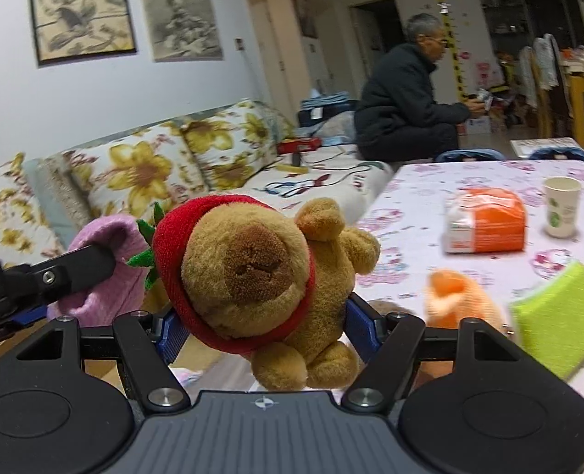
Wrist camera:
Checking: how far is the orange packet at (x=484, y=221) from the pink-patterned table at (x=424, y=196) (millimeters)? No need to be exact. Number only. Answer: 261
Using depth, how far is the person at (x=405, y=94) from the red strawberry hood at (x=172, y=273) (millimeters)? No need to be exact. Number only. Answer: 1308
The spot at (x=492, y=33) or the orange packet at (x=484, y=221), which one's closer? Answer: orange packet at (x=484, y=221)
Need the closer of the person at (x=405, y=94) and the spot at (x=280, y=295) to the camera. Answer: spot at (x=280, y=295)
